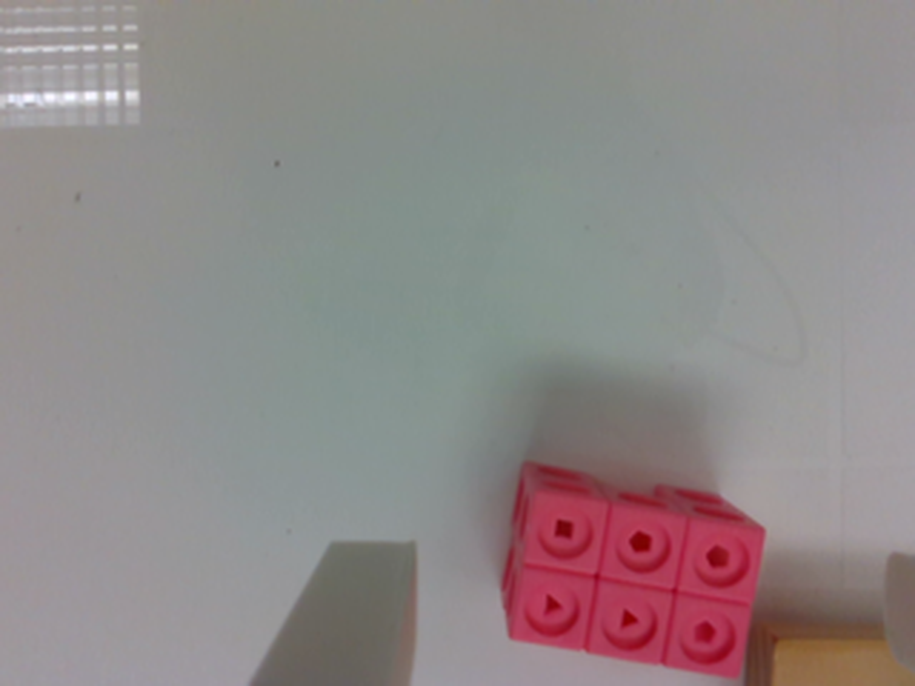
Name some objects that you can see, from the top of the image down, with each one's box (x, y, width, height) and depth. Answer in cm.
- pink plastic block: [512, 463, 94, 112]; 22.3 cm
- pink plastic block: [600, 489, 86, 100]; 22.2 cm
- pink plastic block: [678, 500, 88, 106]; 22.1 cm
- pink plastic block: [506, 563, 89, 86]; 22.4 cm
- pink plastic block: [586, 580, 86, 83]; 22.4 cm
- pink plastic block: [663, 595, 89, 82]; 22.6 cm

